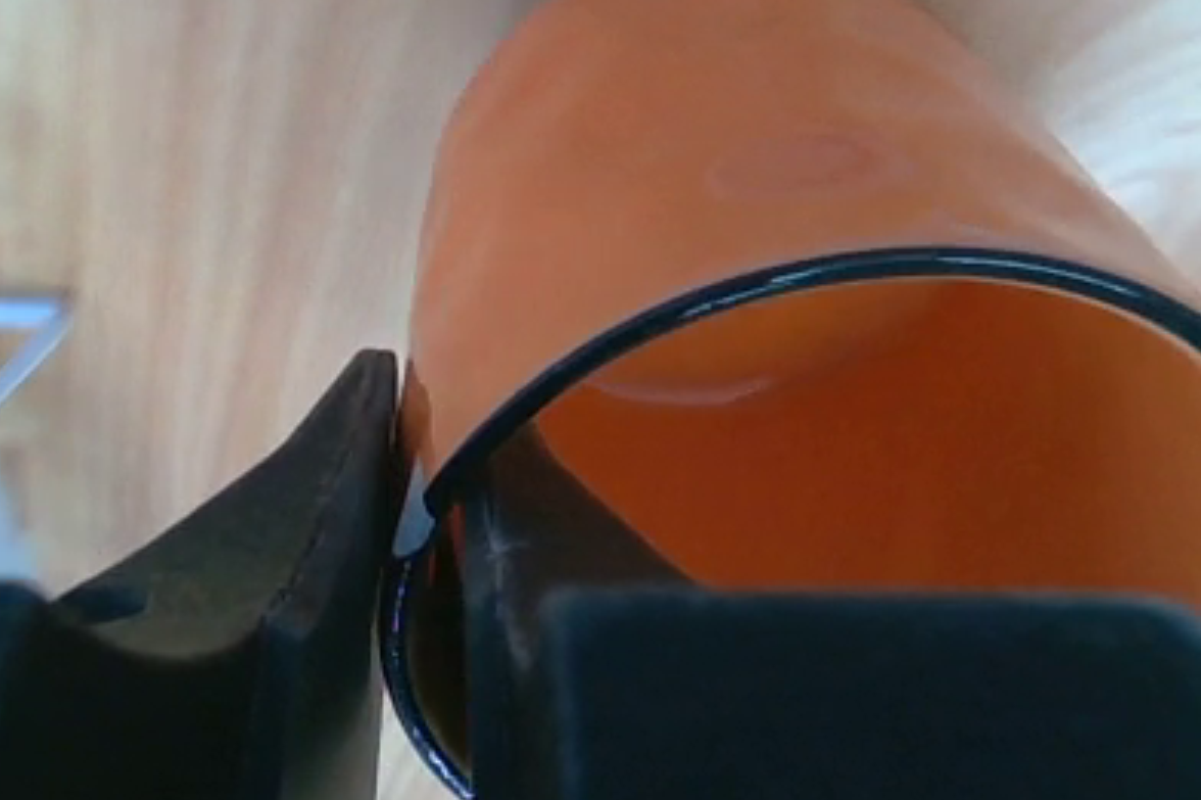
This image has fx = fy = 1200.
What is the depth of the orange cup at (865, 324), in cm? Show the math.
Real size ~ 7.1 cm
Opposite edges: (407, 394), (1179, 277)
Size in the image = sqrt((1179 - 407)**2 + (394 - 277)**2) = 781 px
Distance from the camera = focal length * real size / size in the image = 1200 * 7.1 / 781 = 10.9 cm
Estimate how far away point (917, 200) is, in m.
0.10
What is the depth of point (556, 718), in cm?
3.2
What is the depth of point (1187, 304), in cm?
9.8
